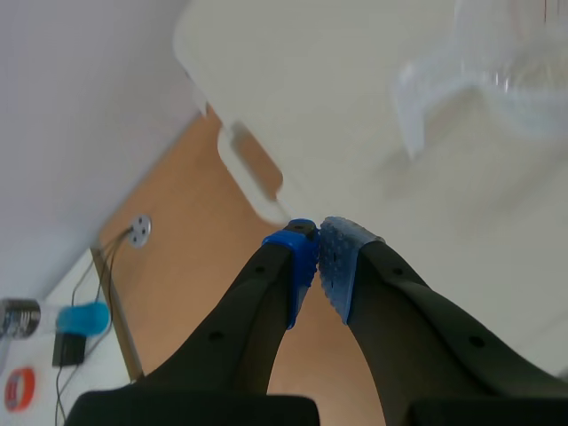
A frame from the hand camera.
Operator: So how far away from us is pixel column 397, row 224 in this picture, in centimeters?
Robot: About 25.6 cm
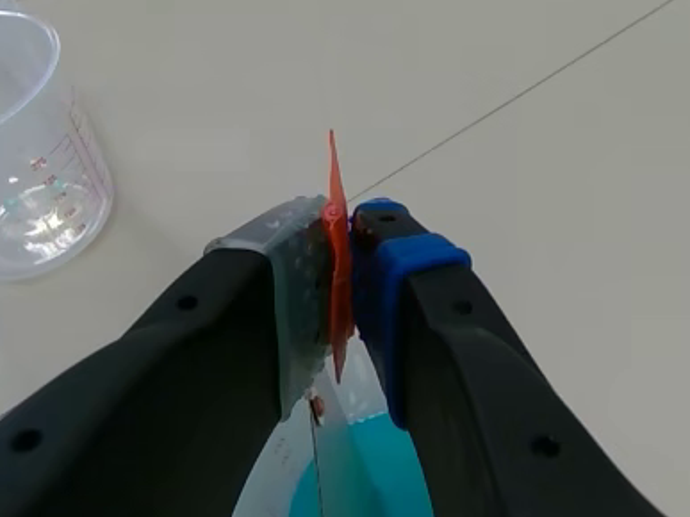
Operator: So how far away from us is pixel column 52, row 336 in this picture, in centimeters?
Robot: About 31.2 cm
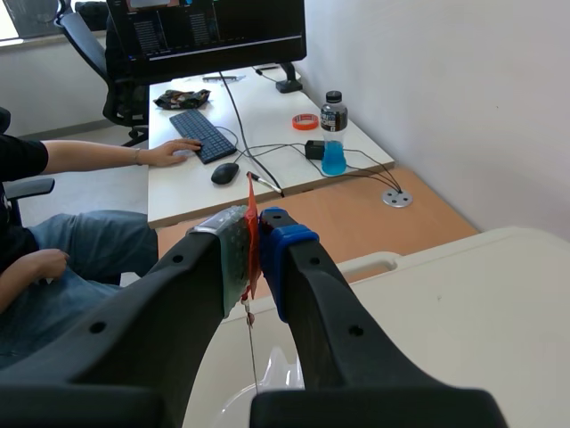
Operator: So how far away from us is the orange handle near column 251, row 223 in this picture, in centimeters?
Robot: About 12.3 cm
